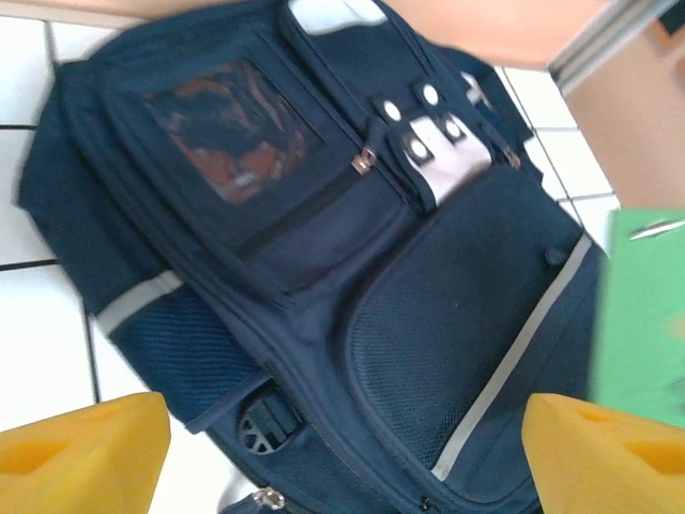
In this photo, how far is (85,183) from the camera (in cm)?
22.6

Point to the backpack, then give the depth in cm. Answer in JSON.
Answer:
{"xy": [320, 245], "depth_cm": 23.9}

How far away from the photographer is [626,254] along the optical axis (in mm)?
172

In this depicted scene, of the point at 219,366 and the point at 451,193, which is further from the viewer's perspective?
the point at 451,193

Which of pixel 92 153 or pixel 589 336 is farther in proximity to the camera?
pixel 589 336

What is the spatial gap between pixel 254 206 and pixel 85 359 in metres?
0.134

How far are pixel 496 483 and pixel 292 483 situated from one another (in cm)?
11.9

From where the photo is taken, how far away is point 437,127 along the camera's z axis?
1.090 feet

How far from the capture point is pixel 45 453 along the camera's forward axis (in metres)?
0.072

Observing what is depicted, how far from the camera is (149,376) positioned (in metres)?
0.226

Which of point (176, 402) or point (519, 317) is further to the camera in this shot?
point (519, 317)

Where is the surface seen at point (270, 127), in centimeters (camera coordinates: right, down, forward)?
(-4.2, -7.9, 25.5)

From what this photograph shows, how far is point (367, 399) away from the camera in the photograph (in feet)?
0.722

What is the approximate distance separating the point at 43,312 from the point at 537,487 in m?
0.267

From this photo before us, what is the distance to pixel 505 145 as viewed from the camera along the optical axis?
377 mm

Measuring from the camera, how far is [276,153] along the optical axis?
24.9cm

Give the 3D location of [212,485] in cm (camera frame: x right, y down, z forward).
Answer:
(-7.4, 13.1, 24.3)

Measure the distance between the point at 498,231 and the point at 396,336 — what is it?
0.404 ft
